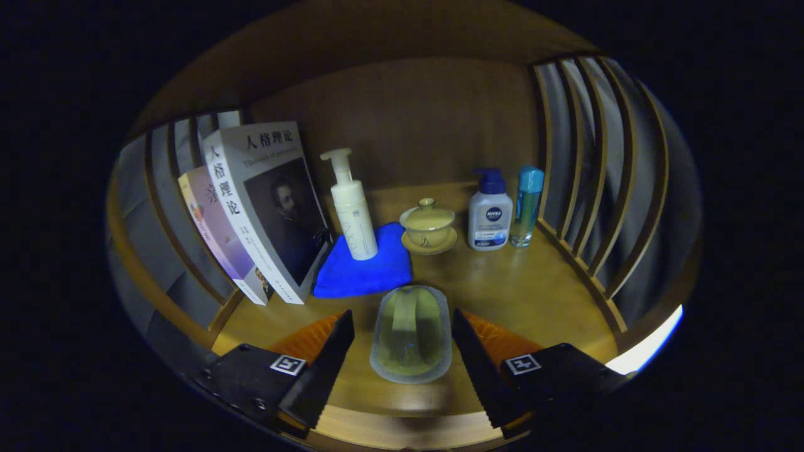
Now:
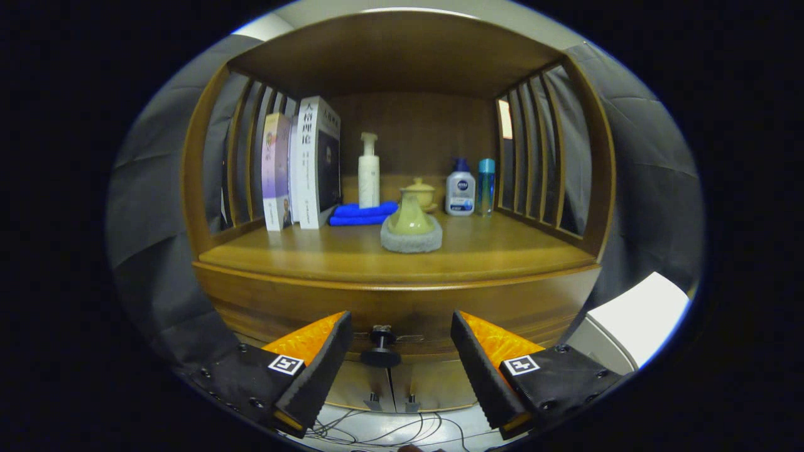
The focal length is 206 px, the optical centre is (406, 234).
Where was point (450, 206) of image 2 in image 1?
[474, 241]
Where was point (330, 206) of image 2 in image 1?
[313, 260]
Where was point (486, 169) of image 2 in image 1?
[530, 185]
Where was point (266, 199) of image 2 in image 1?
[234, 280]
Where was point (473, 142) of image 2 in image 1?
[506, 130]
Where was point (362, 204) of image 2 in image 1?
[353, 252]
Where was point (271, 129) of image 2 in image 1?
[189, 198]
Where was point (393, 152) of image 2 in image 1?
[386, 153]
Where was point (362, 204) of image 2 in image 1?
[353, 251]
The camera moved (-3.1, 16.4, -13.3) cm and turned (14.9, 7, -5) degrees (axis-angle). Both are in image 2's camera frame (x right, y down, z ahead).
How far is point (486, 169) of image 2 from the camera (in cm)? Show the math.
In image 1: (530, 185)
Lens distortion: too large to triangulate
Depth ≈ 38.8 cm
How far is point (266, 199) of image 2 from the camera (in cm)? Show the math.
In image 1: (234, 280)
Lens distortion: too large to triangulate
Depth ≈ 28.5 cm
